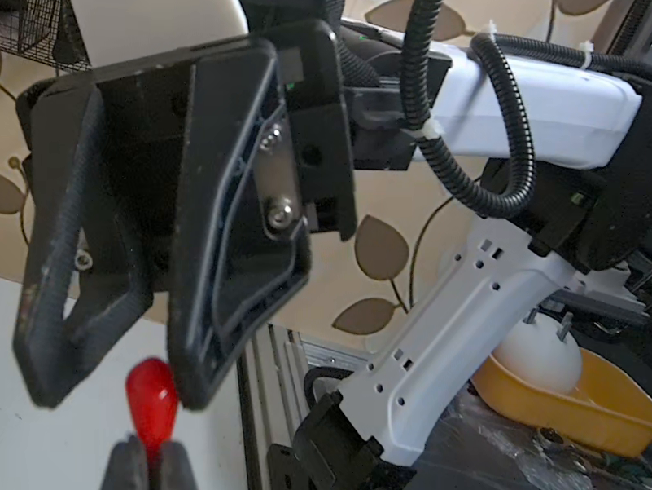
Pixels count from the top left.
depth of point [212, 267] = 116 millimeters.
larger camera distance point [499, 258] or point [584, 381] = Point [584, 381].
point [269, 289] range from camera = 149 millimeters.
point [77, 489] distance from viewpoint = 491 millimeters.
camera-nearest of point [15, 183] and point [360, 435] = Point [360, 435].
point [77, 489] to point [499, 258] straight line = 406 millimeters.
